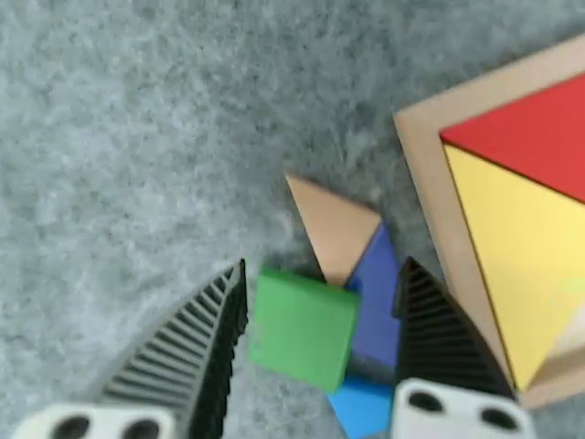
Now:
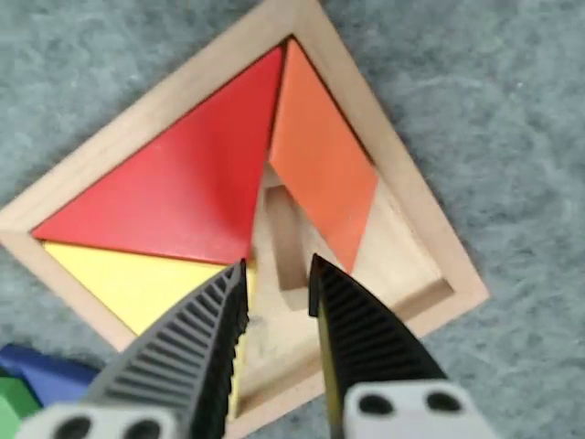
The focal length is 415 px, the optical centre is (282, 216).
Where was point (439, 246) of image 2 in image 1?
out of view
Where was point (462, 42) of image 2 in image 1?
out of view
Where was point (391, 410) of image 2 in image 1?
on the gripper
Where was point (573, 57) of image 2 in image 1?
out of view
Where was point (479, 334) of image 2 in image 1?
out of view
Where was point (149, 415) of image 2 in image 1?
on the gripper
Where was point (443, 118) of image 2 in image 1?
out of view
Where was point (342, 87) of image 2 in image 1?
out of view
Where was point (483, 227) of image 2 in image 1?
out of view
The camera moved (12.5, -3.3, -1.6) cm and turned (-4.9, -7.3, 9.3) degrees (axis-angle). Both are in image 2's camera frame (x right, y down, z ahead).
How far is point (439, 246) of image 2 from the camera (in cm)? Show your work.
Match in image 1: out of view, so can't triangulate
Depth by eye ~ 15.2 cm
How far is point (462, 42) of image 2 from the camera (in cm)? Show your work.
Match in image 1: out of view, so can't triangulate
Depth by eye ~ 12.5 cm
